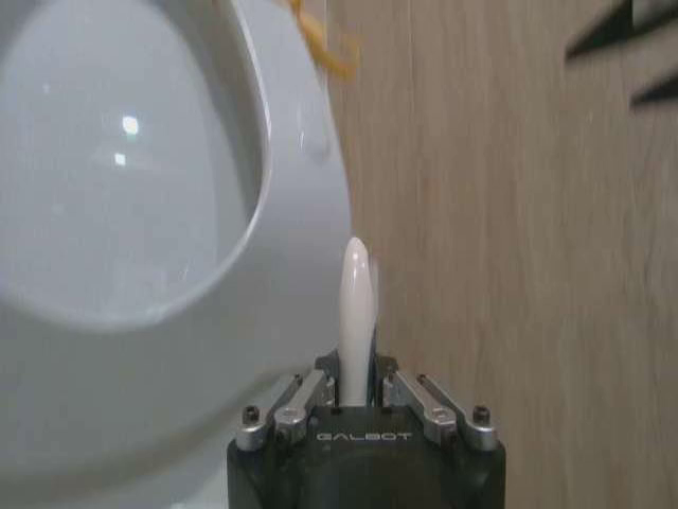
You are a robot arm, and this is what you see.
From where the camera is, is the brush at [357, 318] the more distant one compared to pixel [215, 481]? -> no
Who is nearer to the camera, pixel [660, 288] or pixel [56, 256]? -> pixel [56, 256]
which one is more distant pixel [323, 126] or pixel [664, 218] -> pixel [664, 218]
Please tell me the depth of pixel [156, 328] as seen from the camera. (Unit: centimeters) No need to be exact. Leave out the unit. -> 21
